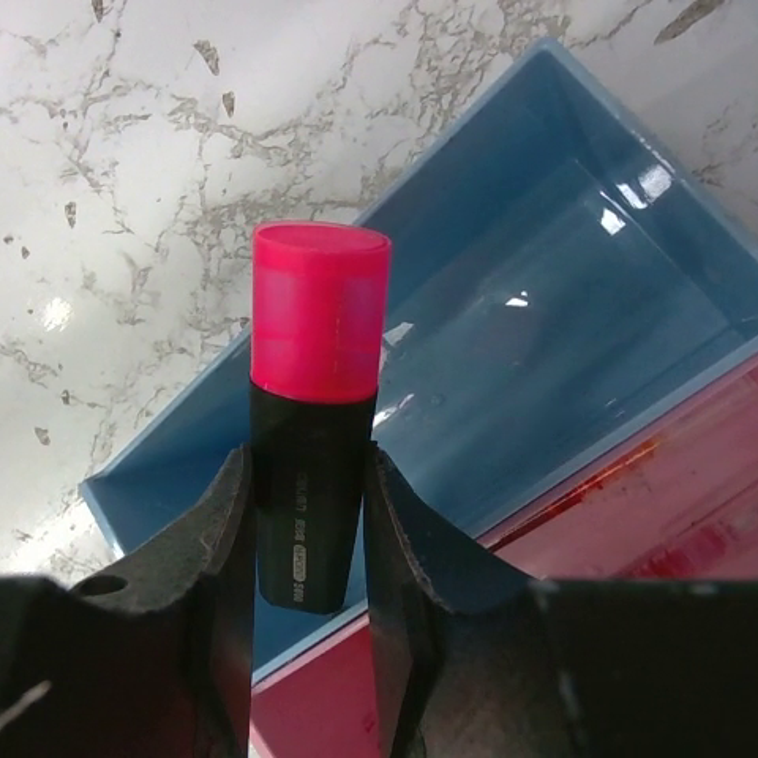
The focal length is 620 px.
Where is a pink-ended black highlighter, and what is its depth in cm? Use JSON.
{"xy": [319, 288], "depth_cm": 11.1}
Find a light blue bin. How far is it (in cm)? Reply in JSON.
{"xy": [575, 288], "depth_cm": 18.8}
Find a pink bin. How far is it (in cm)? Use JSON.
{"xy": [716, 493], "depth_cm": 17.8}
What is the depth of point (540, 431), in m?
0.196
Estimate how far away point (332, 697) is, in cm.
18.6
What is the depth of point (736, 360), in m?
0.113
